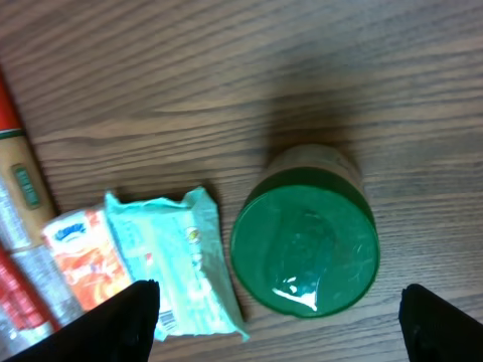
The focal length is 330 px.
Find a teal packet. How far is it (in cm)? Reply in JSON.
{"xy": [164, 229], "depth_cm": 21.4}
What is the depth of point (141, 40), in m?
0.206
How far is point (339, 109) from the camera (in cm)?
20.1
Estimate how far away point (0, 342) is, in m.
0.312
